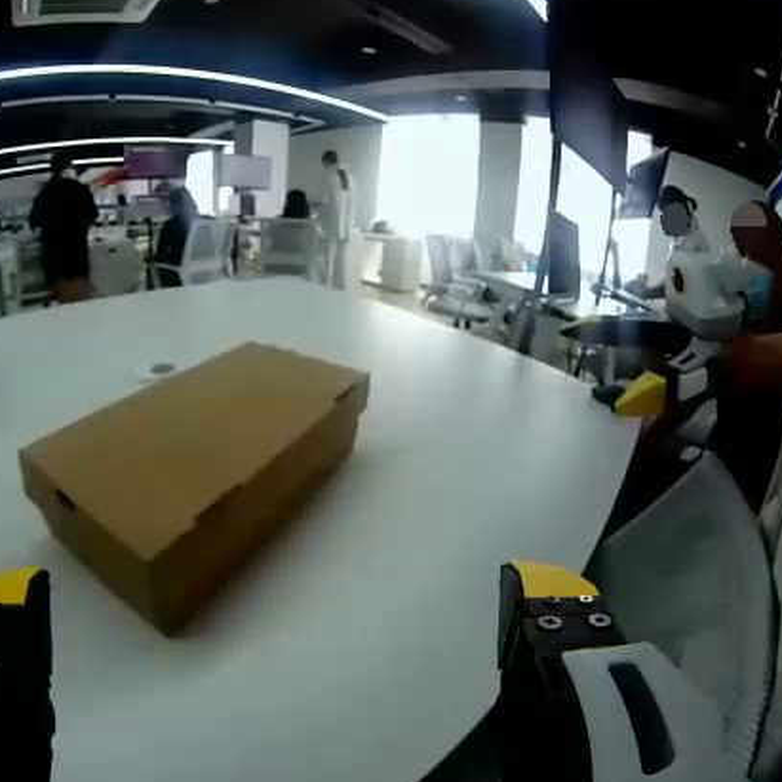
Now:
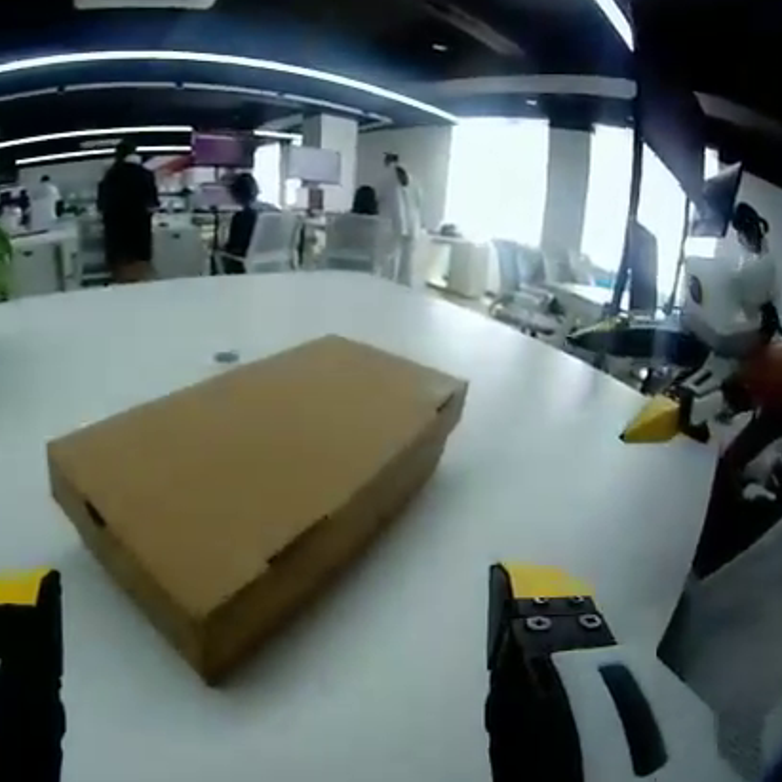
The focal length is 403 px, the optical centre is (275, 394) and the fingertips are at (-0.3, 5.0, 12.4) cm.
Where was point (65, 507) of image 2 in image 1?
[37, 501]
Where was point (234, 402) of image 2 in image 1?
[169, 405]
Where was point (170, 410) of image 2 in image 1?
[119, 414]
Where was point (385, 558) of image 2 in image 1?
[308, 524]
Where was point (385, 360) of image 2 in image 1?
[296, 361]
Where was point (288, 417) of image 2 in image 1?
[212, 414]
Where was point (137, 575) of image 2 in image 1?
[100, 540]
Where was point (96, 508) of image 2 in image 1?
[65, 495]
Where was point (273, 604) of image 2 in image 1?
[210, 558]
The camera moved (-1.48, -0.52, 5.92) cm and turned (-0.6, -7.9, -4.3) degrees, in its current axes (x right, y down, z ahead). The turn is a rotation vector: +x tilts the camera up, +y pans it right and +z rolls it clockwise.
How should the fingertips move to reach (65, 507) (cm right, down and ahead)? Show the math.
In image 1: (37, 501)
Lens distortion: too large to triangulate
Depth by eye ≈ 21.8 cm
Right of the camera ≈ -13.0 cm
Down from the camera ≈ 7.0 cm
Offset = (right, down, depth) − fingertips = (-13.0, 7.0, 21.8) − (-0.3, 5.0, 12.4) = (-12.7, 2.0, 9.4) cm
Between the fingers? no
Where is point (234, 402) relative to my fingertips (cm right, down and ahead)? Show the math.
In image 1: (169, 405)
Lens distortion: small
Without the rotation = (169, 405) rotated by (0.6, 7.9, 4.3) degrees = (226, 395)
Parallax in x = 226 − 234 = -8 px, too small to triangulate
Depth by eye ≈ 27.6 cm
Right of the camera = (x − centre x) × depth / focal length = (234 − 275) × 27.6 / 403 = -2.8 cm
Down from the camera = (y − centre y) × depth / focal length = (402 − 394) × 27.6 / 403 = 0.5 cm
Offset = (right, down, depth) − fingertips = (-2.8, 0.5, 27.6) − (-0.3, 5.0, 12.4) = (-2.5, -4.5, 15.2) cm
Between the fingers? no
